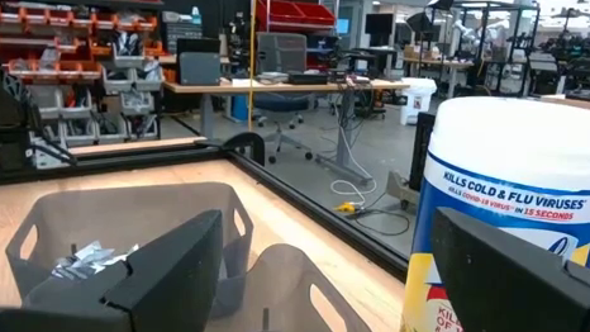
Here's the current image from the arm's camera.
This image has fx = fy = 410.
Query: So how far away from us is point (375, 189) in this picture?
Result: 285.4 cm
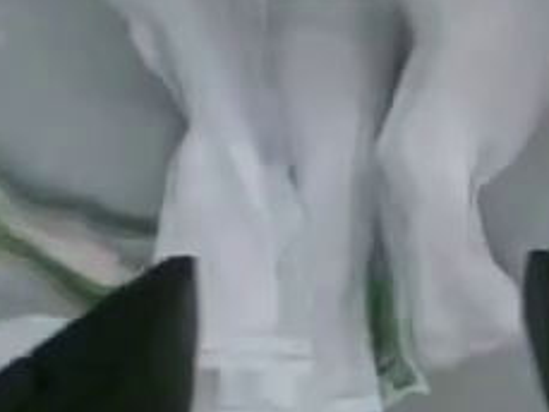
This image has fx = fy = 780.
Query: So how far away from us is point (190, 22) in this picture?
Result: 12.6 cm
